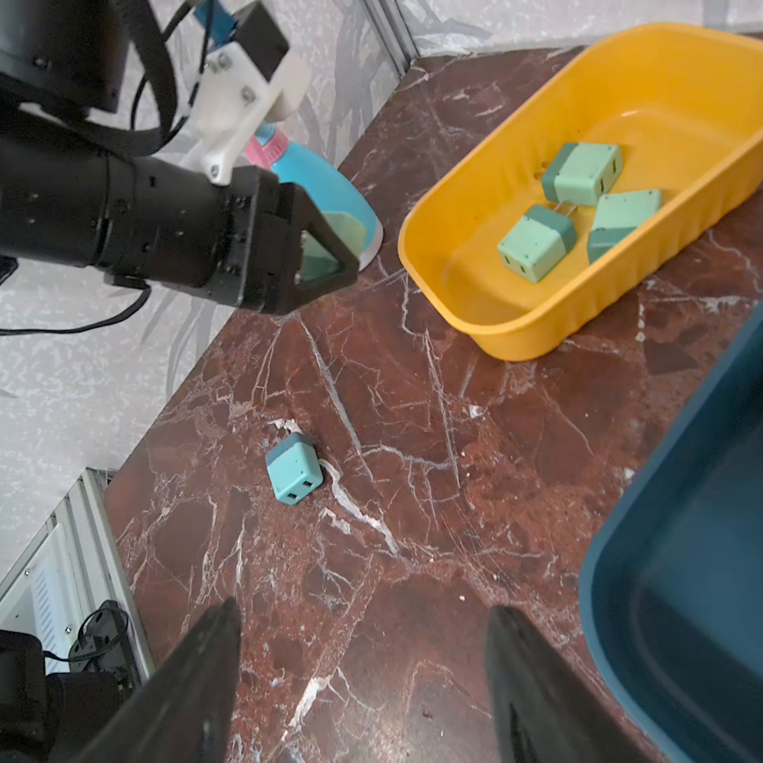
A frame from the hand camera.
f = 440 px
Prompt: To slip past the blue bin @ (x=713, y=668) without contact, should the gripper travel along the right or left part of the frame?
[A] left
[B] right
Response: [A]

Prompt: Would the teal-blue plug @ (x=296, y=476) survive a crop that discards everything to the right of the gripper?
[A] yes
[B] no
Response: [A]

